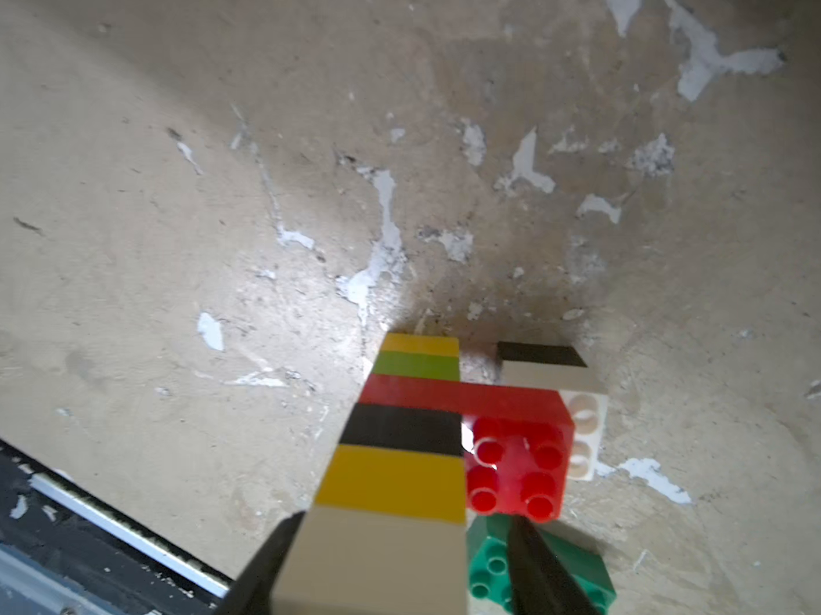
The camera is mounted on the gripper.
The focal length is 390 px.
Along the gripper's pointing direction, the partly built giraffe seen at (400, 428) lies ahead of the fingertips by 19 millimetres.
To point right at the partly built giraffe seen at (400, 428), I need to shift 1 millimetre left and 16 millimetres up.
